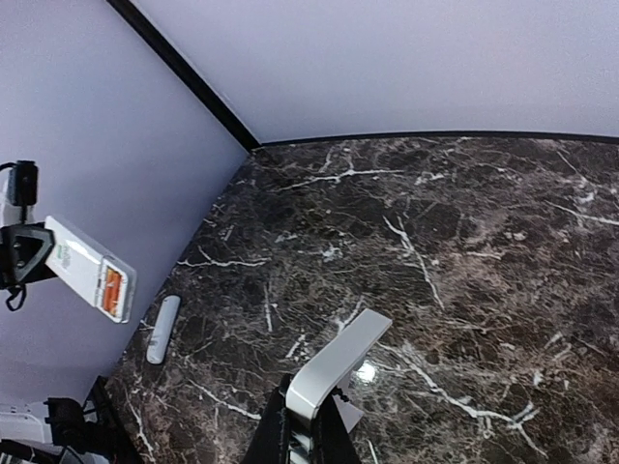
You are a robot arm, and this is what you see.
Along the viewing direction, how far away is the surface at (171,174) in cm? 74.1 cm
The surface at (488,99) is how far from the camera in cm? 41.2 cm
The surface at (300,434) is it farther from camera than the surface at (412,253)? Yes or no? No
